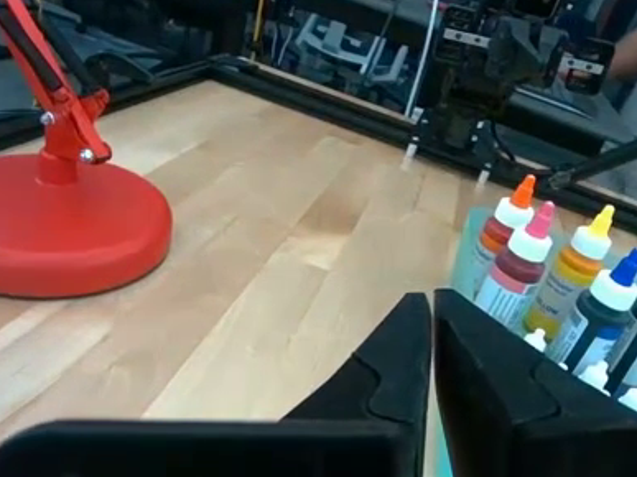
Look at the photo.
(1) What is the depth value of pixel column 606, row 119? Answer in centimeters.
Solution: Somewhere near 103.4 centimeters.
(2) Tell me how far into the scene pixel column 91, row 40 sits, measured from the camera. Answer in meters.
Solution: 3.488 meters, roughly.
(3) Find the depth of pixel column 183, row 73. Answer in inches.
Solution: The depth is 28.7 inches.
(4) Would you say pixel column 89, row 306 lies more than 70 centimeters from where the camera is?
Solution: no
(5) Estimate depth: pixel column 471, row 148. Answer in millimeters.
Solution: 733 millimeters from the camera.
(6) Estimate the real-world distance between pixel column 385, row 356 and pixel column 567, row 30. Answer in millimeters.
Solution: ~562 millimeters
